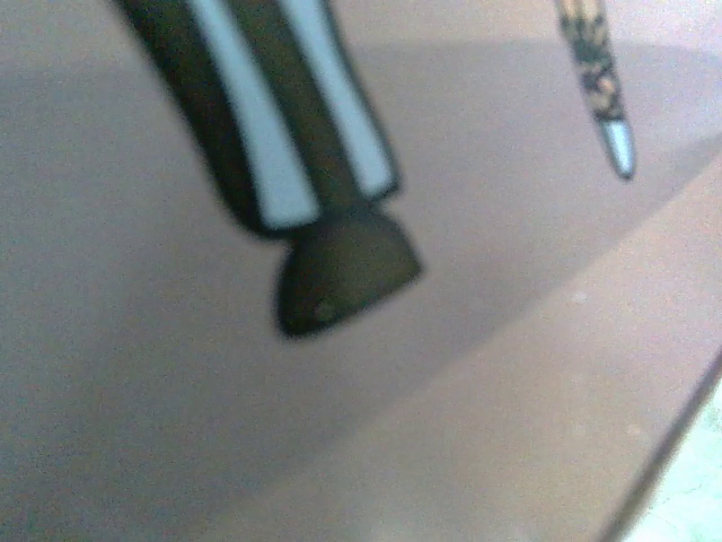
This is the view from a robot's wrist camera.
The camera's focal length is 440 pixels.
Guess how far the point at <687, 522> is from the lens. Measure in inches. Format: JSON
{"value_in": 8.2}
